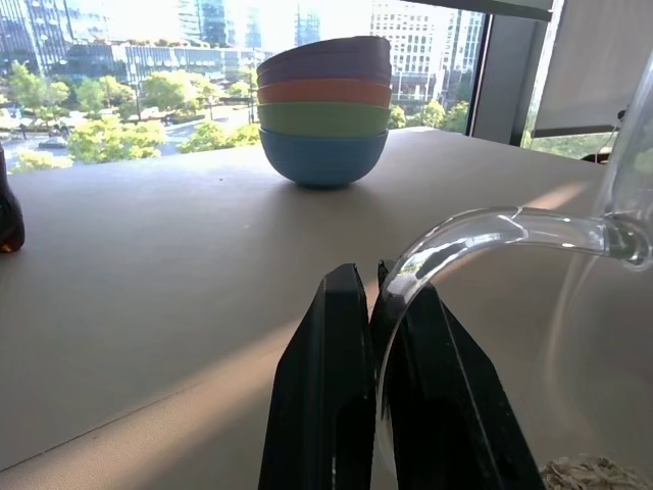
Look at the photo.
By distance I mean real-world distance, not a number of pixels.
The distance from the spot at pixel 211,186 to the spot at pixel 228,206 is 6cm.
As far as I can tell, the spot at pixel 172,458 is 12cm from the camera.
Looking through the camera, the spot at pixel 211,186 is about 36cm away.
In this image, the depth of the spot at pixel 284,136 is roughly 33cm.
The spot at pixel 262,347 has a depth from the camera of 17cm.
